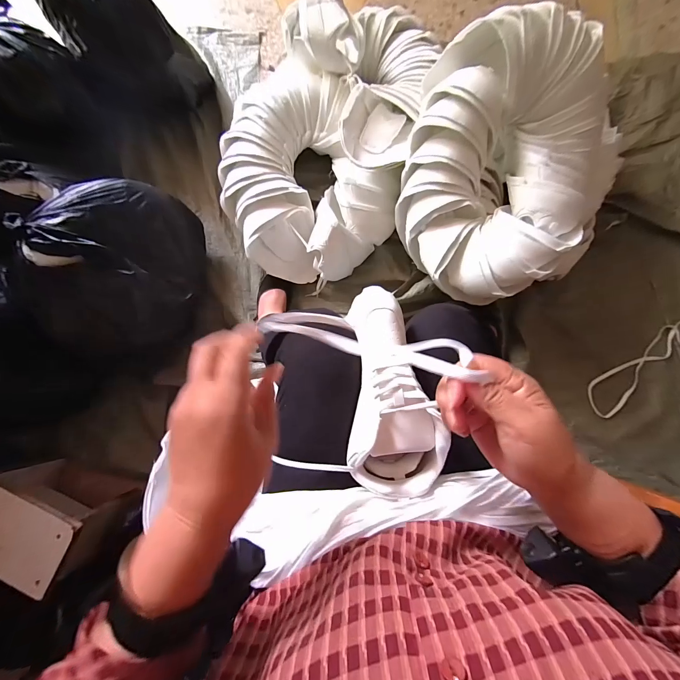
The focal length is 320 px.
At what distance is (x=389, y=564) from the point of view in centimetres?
25.2

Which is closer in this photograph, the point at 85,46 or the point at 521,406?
the point at 521,406

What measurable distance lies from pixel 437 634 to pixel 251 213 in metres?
0.850

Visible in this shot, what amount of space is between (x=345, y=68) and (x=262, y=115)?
0.227 metres

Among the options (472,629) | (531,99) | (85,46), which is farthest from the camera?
(85,46)

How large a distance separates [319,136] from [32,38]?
0.685 m

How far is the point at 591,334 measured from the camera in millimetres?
818

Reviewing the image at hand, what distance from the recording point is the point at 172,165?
3.242ft

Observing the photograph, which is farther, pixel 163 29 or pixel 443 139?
pixel 163 29

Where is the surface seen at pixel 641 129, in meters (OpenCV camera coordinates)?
(0.834, -0.583, 0.880)

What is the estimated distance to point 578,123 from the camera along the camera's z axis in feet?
2.006

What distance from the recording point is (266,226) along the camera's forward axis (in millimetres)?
832

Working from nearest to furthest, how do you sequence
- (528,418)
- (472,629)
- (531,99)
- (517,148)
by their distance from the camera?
1. (472,629)
2. (528,418)
3. (531,99)
4. (517,148)

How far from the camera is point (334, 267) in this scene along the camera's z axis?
2.609ft

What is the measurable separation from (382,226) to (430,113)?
25.3cm

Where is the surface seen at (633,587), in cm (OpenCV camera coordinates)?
(21.8, 18.4, 23.6)

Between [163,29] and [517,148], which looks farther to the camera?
[163,29]

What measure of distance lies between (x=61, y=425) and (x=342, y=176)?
895 millimetres

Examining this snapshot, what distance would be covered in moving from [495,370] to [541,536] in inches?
6.53

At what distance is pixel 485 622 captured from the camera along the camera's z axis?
19.2 centimetres

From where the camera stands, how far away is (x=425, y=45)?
812mm

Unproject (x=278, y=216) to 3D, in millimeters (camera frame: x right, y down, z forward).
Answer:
(-162, -325, 836)

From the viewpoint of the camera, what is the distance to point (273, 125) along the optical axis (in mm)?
786
